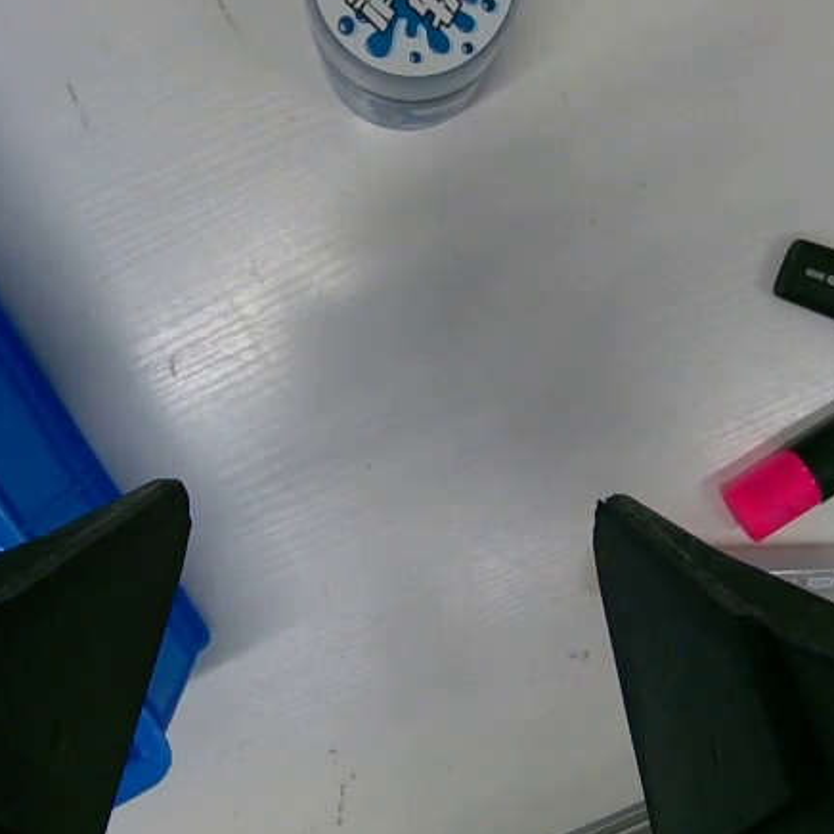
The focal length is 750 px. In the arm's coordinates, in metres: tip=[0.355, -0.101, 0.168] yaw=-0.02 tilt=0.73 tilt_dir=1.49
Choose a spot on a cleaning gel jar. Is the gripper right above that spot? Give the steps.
Cleaning gel jar: at (410, 29)
Spot straight below the gripper: (381, 400)
Gap right in the image: about 0.008 m
Gap up in the image: about 0.116 m
Image right, in the arm's axes = (cos(yaw), sin(yaw)) = (cos(-0.02), sin(-0.02)) = (1.000, -0.020)
Image up, in the arm's axes = (-sin(yaw), cos(yaw)) = (0.020, 1.000)
Move = gap right * image right + gap up * image up = 0.008 * (1.000, -0.020) + 0.116 * (0.020, 1.000) = (0.010, 0.116) m
Target = tip + move = (0.355, -0.101) + (0.010, 0.116) = (0.365, 0.015) m
Length of the move = sqrt(0.010^2 + 0.116^2) = 0.116 m
Lined up (within 0.02 m)? 0.116 >= 0.02, so no
